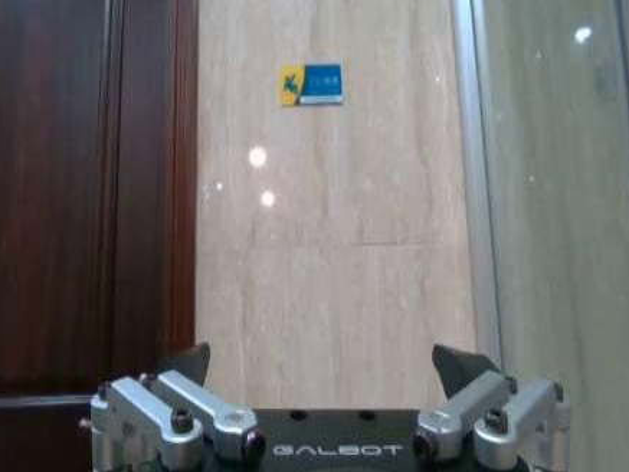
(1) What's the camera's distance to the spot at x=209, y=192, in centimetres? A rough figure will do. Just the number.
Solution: 83
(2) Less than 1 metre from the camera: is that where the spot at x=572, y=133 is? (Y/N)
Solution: Y
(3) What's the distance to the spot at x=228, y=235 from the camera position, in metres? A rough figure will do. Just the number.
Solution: 0.83
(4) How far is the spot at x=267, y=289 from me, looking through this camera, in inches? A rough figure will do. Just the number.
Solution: 32
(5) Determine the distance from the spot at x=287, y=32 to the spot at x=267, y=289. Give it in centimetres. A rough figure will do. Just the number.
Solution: 37
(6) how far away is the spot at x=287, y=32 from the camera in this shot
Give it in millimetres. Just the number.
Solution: 879
